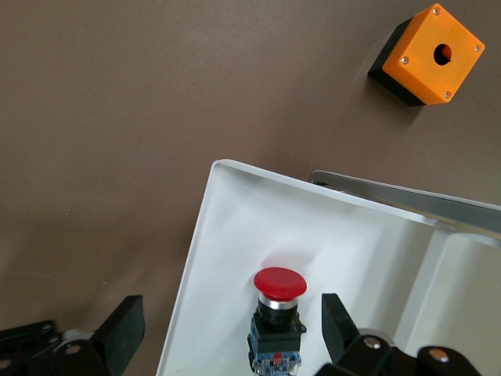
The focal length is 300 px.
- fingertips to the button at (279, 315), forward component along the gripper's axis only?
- 5 centimetres
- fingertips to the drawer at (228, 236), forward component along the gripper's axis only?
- 6 centimetres
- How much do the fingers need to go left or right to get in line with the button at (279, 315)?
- 3 centimetres right
